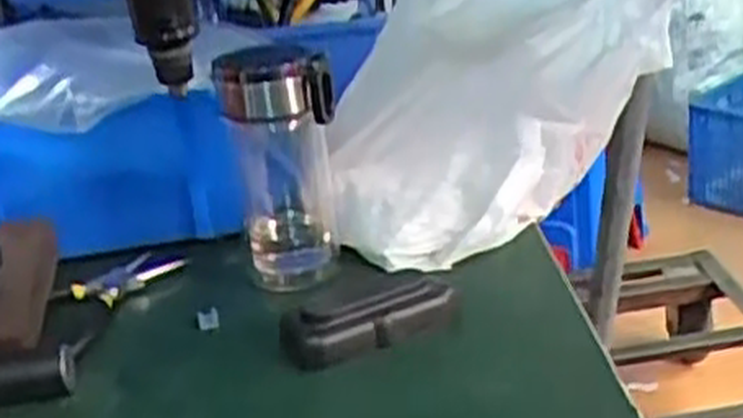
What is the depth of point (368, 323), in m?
0.61
